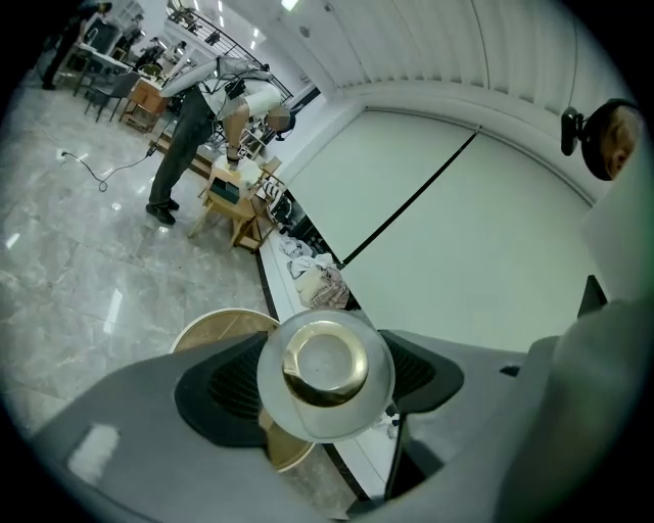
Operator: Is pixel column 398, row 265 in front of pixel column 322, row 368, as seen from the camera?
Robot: No
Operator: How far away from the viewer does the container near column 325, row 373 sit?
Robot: Roughly 83 millimetres from the viewpoint.
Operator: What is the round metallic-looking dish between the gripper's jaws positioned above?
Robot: It is above a round, tan-topped table or stool.
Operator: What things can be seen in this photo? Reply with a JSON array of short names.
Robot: ["gripper", "round metallic-looking dish", "round tan-topped table or stool", "person bending over", "wooden stool or chair", "pile of cloth", "large pale panels", "grey tiled floor", "black cable", "chairs", "people in the background", "stair railing"]
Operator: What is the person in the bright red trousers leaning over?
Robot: The trousers are dark rather than bright red, and the person is leaning over a small wooden stool or chair.
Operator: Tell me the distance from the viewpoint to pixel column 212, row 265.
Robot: 1178 millimetres or so.
